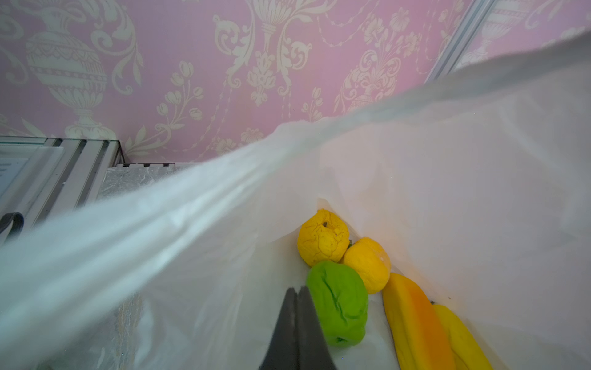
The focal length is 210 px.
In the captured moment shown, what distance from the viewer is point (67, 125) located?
0.338 m

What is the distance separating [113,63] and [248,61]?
0.670ft

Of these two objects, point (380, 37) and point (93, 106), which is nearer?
point (93, 106)

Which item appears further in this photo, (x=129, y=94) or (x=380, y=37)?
(x=380, y=37)

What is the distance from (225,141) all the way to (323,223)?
0.297 metres

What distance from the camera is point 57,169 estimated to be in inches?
11.91

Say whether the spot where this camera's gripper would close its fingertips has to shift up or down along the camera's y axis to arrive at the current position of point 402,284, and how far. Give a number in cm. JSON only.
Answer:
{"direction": "down", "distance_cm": 7.5}

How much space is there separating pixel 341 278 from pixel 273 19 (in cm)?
39.2

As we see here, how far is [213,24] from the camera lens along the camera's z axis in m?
0.330

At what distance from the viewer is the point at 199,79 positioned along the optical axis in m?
0.369

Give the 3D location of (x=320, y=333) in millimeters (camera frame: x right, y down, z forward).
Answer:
(8, 47, 67)

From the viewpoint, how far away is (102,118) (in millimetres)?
350

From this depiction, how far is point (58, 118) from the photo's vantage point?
1.079 ft

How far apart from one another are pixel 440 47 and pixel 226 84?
53.8 cm

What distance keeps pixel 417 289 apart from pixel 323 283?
0.138m

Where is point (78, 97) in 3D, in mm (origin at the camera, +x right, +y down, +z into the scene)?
(-341, -120, 323)

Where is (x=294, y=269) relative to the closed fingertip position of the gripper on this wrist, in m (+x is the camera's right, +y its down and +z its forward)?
(-0.003, 0.066, 0.195)

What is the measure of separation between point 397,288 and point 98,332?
319 millimetres

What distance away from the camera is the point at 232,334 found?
8.53 inches

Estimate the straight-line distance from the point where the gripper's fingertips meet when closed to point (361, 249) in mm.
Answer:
202

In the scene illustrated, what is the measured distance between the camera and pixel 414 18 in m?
0.452

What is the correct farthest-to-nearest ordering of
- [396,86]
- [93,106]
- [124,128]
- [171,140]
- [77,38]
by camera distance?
1. [396,86]
2. [171,140]
3. [124,128]
4. [93,106]
5. [77,38]

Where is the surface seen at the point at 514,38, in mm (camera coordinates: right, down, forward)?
(470, -287, 448)

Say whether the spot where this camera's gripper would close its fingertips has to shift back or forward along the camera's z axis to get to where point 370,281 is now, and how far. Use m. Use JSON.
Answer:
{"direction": "forward", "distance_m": 0.162}

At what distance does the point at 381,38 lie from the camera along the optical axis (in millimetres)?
453

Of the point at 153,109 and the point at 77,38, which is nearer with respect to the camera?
the point at 77,38

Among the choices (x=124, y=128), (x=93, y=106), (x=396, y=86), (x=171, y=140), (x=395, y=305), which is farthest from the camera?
(x=396, y=86)
